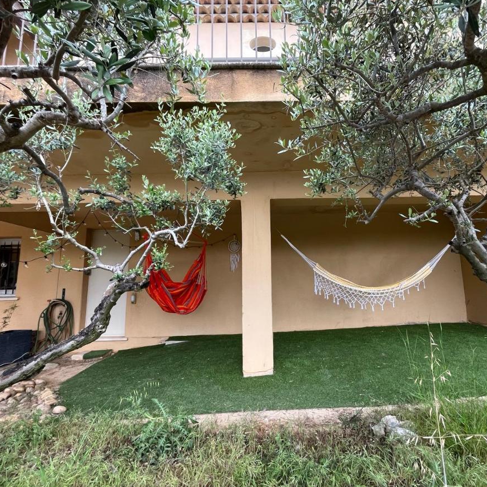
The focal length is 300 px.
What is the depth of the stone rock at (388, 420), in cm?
165.2
